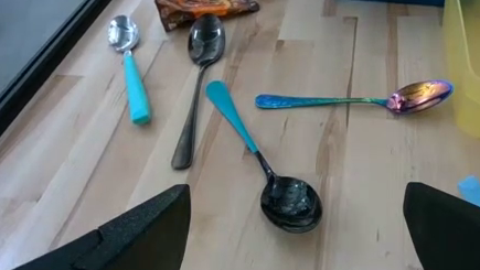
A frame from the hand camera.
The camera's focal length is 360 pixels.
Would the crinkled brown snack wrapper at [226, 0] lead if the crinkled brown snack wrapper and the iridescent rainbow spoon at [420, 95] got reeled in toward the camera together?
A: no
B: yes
A
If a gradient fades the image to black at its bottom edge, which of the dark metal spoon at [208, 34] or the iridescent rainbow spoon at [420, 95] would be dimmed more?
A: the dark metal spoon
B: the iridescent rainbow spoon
B
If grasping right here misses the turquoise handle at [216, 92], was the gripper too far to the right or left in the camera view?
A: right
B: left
A
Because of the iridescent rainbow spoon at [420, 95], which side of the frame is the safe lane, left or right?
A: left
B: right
A
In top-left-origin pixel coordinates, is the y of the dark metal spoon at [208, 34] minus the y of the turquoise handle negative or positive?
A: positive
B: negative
B
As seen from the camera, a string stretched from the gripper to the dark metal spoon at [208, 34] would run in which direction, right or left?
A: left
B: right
A
